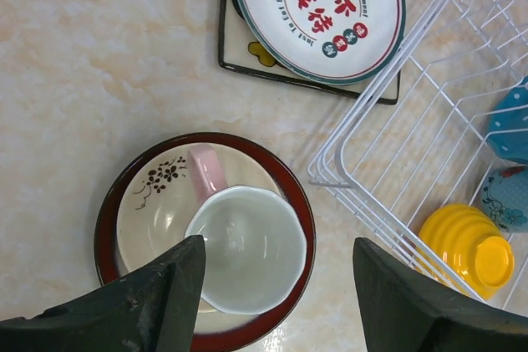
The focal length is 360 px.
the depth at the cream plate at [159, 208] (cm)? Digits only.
32.0

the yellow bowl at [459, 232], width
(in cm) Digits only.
10.3

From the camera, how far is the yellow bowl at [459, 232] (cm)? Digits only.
38.6

